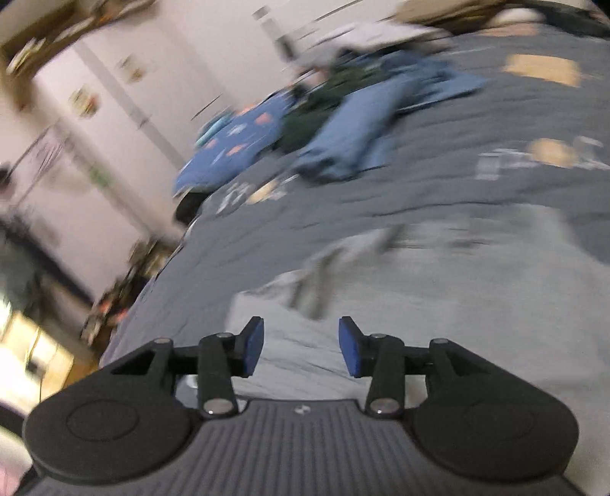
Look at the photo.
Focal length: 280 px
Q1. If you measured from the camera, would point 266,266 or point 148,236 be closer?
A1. Point 266,266

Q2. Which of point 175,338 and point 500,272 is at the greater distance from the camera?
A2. Point 175,338

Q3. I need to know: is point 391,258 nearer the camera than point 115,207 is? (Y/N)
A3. Y

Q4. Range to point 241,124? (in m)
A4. 0.999m

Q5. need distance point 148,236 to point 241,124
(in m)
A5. 1.474m

